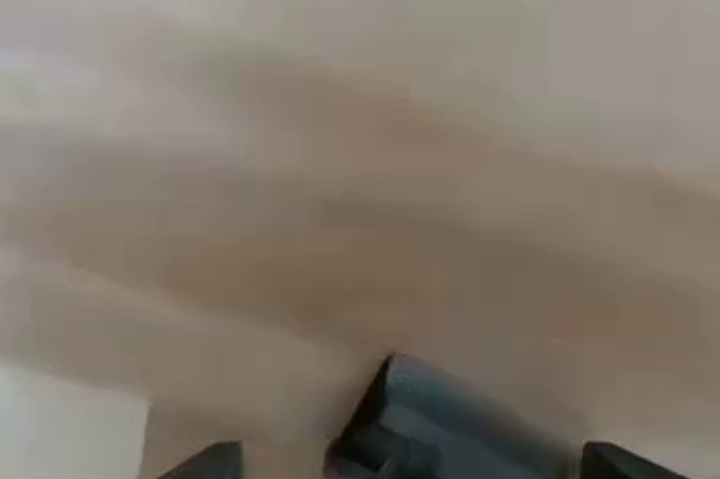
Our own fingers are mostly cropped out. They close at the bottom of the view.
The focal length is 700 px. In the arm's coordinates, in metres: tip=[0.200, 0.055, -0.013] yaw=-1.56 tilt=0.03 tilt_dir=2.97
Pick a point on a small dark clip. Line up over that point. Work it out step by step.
Small dark clip: at (454, 469)
Where the gripper would land: (422, 464)
Gap right in the image ≈ 0.005 m
Gap up in the image ≈ 0.000 m
Image right, in the arm's axes = (cos(yaw), sin(yaw)) = (cos(-1.56), sin(-1.56)) = (0.011, -1.000)
Image up, in the arm's axes = (-sin(yaw), cos(yaw)) = (1.000, 0.011)
Move = gap right × image right + gap up × image up = 0.005 × (0.011, -1.000) + 0.000 × (1.000, 0.011) = (0.000, -0.005) m
New position = tip + move = (0.200, 0.055) + (0.000, -0.005) = (0.200, 0.050) m
Distance to move = √(0.000² + (-0.005)²) = 0.005 m
Lined up already (within 0.02 m)? 0.005 < 0.02, so yes
